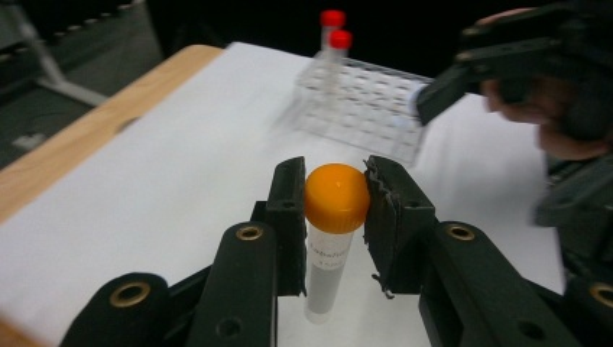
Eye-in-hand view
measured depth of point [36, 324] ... 24.0 cm
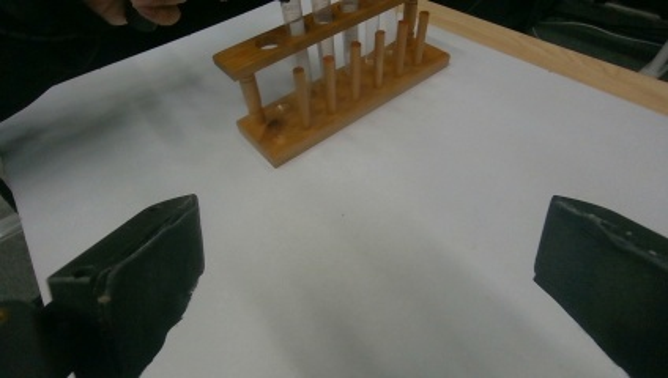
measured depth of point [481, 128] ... 32.4 cm
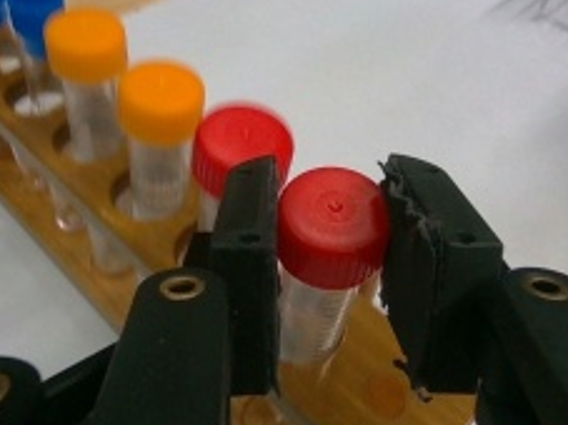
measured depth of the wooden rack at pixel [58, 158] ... 16.4 cm
